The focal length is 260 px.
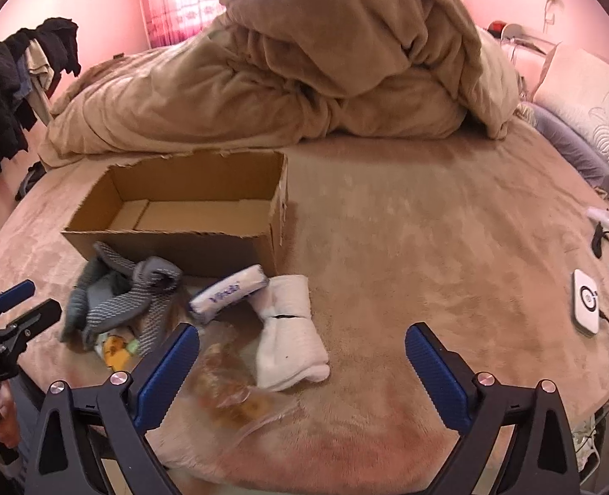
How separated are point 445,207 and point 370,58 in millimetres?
229

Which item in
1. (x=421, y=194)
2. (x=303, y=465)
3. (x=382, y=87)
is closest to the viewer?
(x=303, y=465)

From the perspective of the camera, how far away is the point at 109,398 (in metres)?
0.053

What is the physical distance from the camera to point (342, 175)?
1.132ft

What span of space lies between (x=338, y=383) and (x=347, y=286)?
0.089 metres

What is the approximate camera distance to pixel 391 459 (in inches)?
5.34

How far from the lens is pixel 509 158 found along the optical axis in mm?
416

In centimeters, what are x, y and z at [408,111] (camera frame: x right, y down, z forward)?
(18.6, -24.4, 38.8)

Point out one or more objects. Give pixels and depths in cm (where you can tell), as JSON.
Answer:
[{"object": "white charger", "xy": [585, 307]}, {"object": "clear plastic bag", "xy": [231, 390]}, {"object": "empty cardboard box", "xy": [172, 244], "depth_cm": 19.4}, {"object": "folded white sock", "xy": [289, 336], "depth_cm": 17.3}, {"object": "heaped tan duvet", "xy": [306, 81], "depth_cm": 34.2}, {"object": "blue-and-white tissue pack", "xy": [229, 294], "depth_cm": 16.0}]

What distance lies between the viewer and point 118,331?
17.9cm

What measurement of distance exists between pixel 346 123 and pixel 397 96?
106mm

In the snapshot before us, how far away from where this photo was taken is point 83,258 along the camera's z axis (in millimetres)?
254

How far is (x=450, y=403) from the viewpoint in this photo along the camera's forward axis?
0.067 m

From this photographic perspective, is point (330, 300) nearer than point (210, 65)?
Yes

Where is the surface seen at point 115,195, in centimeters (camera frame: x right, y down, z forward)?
(-26.9, -7.5, 29.0)

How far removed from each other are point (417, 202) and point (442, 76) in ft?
0.878

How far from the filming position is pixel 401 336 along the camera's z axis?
19.6 cm

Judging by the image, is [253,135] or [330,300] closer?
[330,300]
